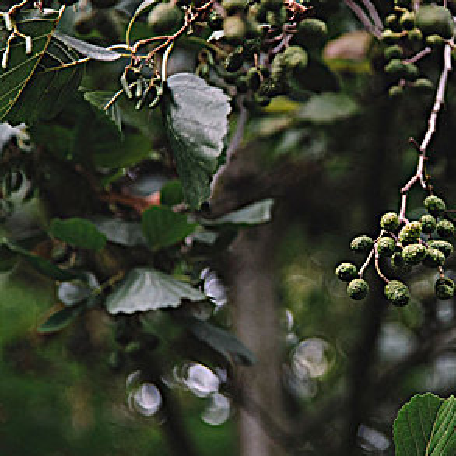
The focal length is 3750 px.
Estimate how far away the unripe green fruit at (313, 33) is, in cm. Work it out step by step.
Edges: (295, 33), (328, 33)
Physical span ≈ 2.0 cm
Span in pixels = 328 - 295 = 33 px
Distance = focal length × physical span / span in pixels = 3750 × 2.0 / 33 = 227.3 cm
